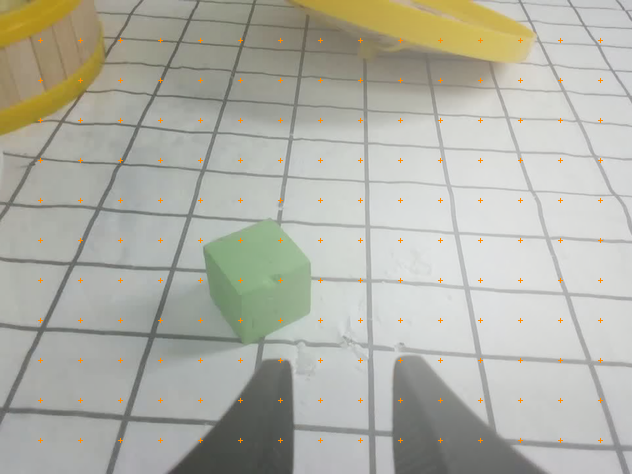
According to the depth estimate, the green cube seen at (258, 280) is 24.3 centimetres from the camera.
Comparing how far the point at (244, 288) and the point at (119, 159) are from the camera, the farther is the point at (119, 159).
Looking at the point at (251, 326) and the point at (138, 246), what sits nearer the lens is the point at (251, 326).
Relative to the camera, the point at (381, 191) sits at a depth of 34.6 centimetres.
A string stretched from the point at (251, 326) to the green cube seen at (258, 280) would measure 2.4 centimetres.
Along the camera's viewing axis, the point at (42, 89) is 38.0 centimetres out.
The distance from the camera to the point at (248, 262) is 24.9 centimetres.
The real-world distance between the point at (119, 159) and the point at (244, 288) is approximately 16.3 centimetres.
